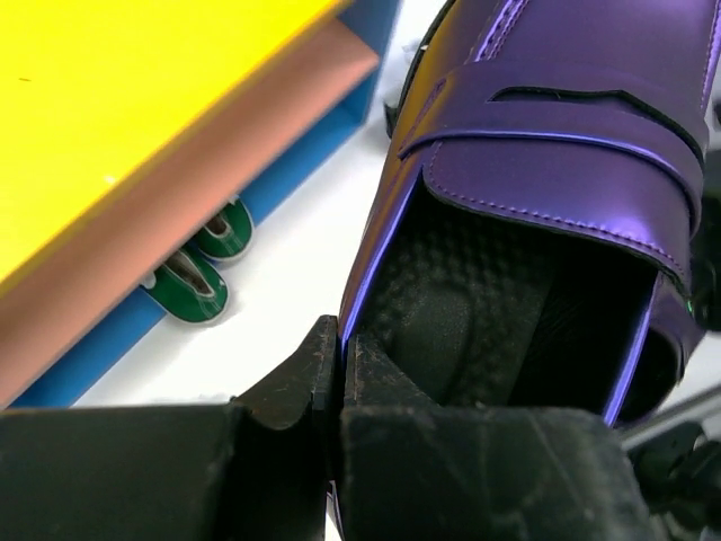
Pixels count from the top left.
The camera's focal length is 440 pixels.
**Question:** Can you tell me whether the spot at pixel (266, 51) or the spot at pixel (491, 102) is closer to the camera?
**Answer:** The spot at pixel (491, 102)

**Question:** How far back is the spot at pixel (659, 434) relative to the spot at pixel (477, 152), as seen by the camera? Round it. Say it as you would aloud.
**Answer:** Forty-four centimetres

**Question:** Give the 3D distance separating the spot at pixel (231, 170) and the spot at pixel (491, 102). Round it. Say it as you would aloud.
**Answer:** Thirty-two centimetres

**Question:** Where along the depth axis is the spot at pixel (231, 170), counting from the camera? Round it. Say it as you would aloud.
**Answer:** Forty centimetres

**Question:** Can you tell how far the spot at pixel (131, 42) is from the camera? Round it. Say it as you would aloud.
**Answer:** Twenty-seven centimetres

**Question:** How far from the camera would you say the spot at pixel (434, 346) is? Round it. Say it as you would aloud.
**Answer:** Seventeen centimetres

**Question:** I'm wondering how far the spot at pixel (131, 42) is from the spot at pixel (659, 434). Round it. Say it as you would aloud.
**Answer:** Sixty-nine centimetres

